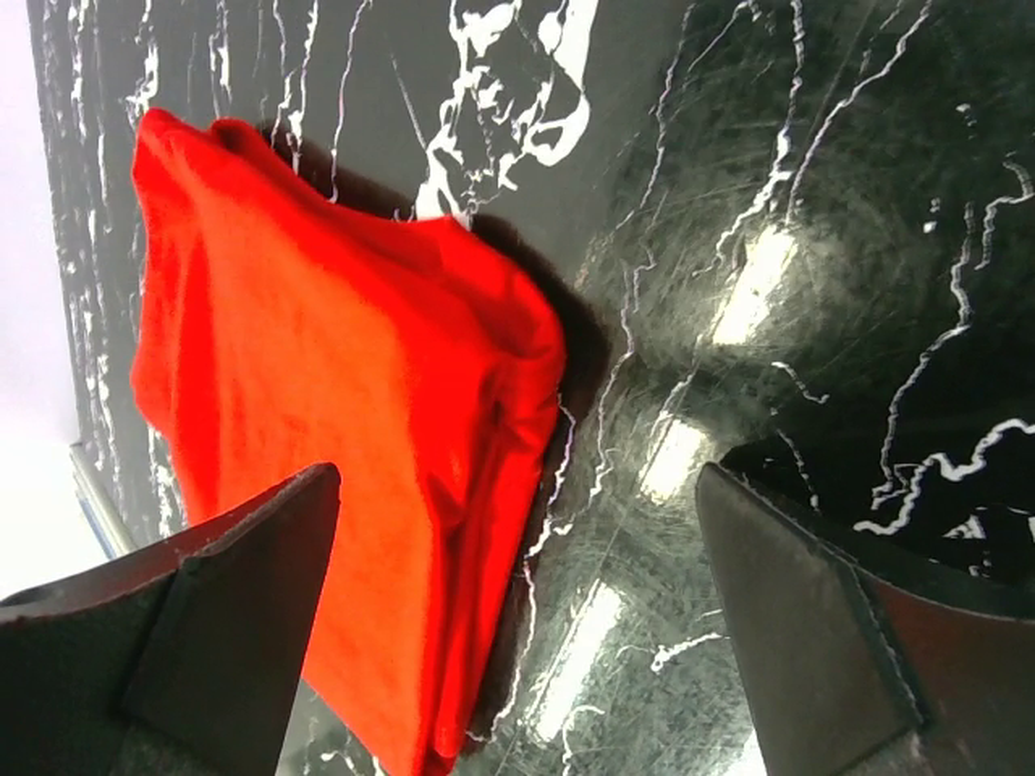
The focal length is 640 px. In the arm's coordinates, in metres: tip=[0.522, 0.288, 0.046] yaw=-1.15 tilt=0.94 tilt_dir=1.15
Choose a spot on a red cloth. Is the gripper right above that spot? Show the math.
Red cloth: at (314, 330)
Where the gripper would land: (602, 444)
Offset right in the picture ≈ -0.088 m
Offset up in the picture ≈ 0.028 m
Picture right, in the arm's axes = (cos(yaw), sin(yaw)) = (cos(-1.15), sin(-1.15)) = (0.408, -0.913)
Picture up, in the arm's axes = (-sin(yaw), cos(yaw)) = (0.913, 0.408)
Move = offset right × picture right + offset up × picture up = -0.088 × (0.408, -0.913) + 0.028 × (0.913, 0.408) = (-0.010, 0.092) m
Goal = tip + move = (0.522, 0.288) + (-0.010, 0.092) = (0.512, 0.380) m
Distance to move = √((-0.010)² + 0.092²) = 0.093 m
Lined up (within 0.02 m)? 0.093 ≥ 0.02, so no
